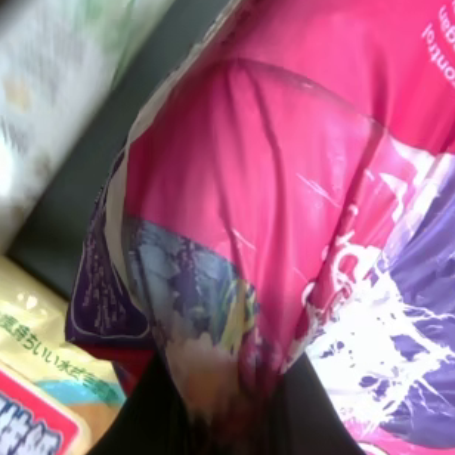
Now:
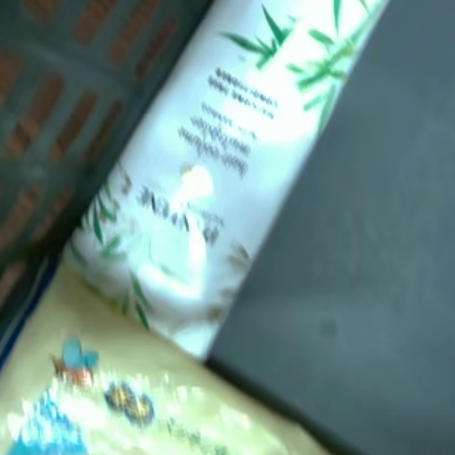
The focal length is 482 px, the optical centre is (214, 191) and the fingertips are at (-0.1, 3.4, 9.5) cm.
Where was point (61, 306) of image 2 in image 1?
out of view
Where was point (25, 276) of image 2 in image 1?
out of view
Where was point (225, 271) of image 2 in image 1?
[31, 178]
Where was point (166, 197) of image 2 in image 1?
out of view
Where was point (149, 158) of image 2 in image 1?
out of view
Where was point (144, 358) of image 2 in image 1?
out of view
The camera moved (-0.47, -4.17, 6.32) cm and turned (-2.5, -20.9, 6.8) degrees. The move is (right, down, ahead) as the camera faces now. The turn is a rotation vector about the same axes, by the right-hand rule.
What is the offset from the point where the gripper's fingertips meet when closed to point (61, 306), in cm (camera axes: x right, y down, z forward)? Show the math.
Same point in image 1: out of view, so can't triangulate
Depth by eye ≈ 18.6 cm
Right of the camera = (x - centre x) · depth / focal length = (61 - 214) · 18.6 / 482 = -5.9 cm
Down from the camera = (y - centre y) · depth / focal length = (306 - 191) · 18.6 / 482 = 4.4 cm
Offset = (right, down, depth) - fingertips = (-5.9, 4.4, 18.6) - (-0.1, 3.4, 9.5) = (-5.8, 1.0, 9.1) cm
Between the fingers? no
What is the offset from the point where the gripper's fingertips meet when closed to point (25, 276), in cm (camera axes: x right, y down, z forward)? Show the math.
Same point in image 1: out of view, so can't triangulate
Depth by eye ≈ 18.6 cm
Right of the camera = (x - centre x) · depth / focal length = (25 - 214) · 18.6 / 482 = -7.3 cm
Down from the camera = (y - centre y) · depth / focal length = (276 - 191) · 18.6 / 482 = 3.3 cm
Offset = (right, down, depth) - fingertips = (-7.3, 3.3, 18.6) - (-0.1, 3.4, 9.5) = (-7.2, -0.1, 9.1) cm
Between the fingers? no
